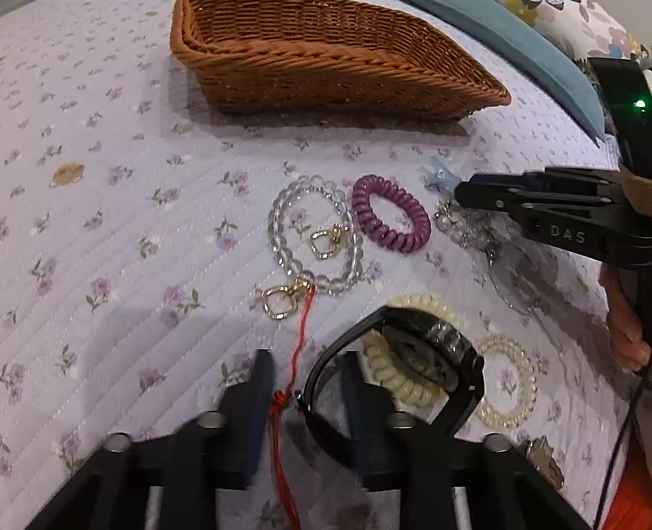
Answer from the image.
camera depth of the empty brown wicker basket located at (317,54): 16.0 centimetres.
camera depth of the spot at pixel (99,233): 12.4 centimetres.
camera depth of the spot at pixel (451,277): 17.7 centimetres.
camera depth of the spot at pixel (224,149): 17.6 centimetres.
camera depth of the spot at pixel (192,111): 18.7 centimetres.
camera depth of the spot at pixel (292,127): 20.7 centimetres.
